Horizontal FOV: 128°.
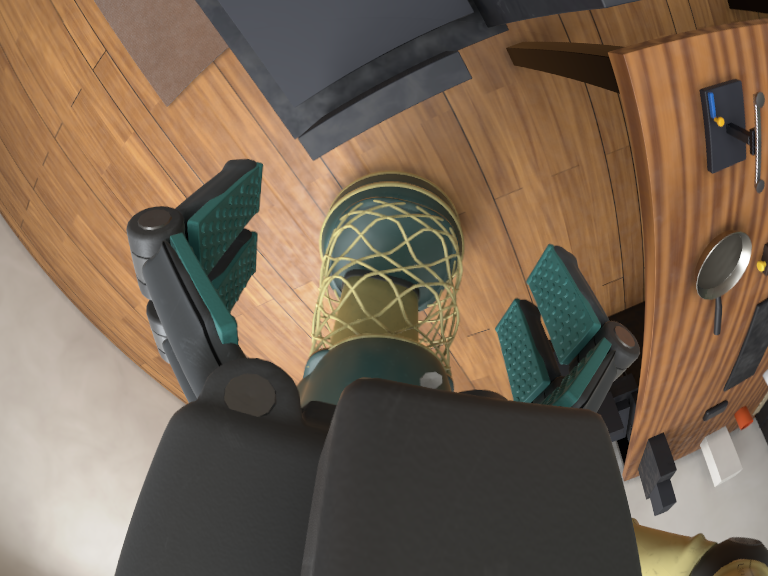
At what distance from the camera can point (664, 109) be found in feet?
1.21

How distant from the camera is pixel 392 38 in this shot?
52.0 centimetres

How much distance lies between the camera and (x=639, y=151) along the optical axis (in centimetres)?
44.3

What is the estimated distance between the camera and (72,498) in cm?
135.3

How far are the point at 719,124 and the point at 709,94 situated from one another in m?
0.05

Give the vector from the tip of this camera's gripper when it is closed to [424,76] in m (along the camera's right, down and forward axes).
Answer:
(0.057, -0.311, 0.323)

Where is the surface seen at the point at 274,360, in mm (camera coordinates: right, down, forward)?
(-688, 456, 2064)

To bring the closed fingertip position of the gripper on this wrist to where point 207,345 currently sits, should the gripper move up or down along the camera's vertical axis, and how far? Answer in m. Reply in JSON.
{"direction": "down", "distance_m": 0.024}

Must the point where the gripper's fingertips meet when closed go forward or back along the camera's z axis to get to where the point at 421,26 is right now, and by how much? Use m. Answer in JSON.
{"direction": "forward", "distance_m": 0.366}

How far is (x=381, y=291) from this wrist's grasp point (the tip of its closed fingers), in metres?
1.10

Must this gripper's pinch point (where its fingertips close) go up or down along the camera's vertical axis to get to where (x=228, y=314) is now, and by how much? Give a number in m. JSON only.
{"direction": "down", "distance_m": 0.018}

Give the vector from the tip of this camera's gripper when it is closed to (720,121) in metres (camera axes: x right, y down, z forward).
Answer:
(0.534, -0.254, 0.180)

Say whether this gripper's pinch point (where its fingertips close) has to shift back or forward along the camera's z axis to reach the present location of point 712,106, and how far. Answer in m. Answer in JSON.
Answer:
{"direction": "forward", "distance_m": 0.183}

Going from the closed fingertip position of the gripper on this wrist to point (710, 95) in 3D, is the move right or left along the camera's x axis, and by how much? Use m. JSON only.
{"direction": "right", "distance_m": 0.516}

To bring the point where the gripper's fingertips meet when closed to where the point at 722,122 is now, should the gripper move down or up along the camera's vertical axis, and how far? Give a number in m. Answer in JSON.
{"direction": "up", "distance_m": 0.253}

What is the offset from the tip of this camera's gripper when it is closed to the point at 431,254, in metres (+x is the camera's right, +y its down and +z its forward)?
(0.167, -0.108, 1.102)

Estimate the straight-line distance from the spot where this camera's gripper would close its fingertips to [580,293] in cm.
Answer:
7.1

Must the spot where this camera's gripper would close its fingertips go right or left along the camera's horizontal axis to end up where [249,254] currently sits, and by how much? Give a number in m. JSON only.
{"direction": "left", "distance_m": 0.058}
